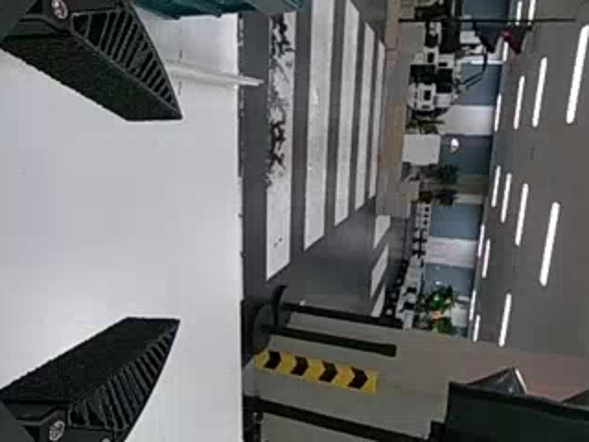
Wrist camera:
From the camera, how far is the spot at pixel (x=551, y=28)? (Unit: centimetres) Approximately 685.7 centimetres.
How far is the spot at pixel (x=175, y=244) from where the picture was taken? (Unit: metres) Approximately 0.513 metres.
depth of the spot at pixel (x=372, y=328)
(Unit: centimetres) Approximately 313.9 centimetres.
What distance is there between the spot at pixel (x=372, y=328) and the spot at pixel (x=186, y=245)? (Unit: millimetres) Approximately 2835 millimetres.
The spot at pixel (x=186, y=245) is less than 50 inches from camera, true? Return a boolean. True
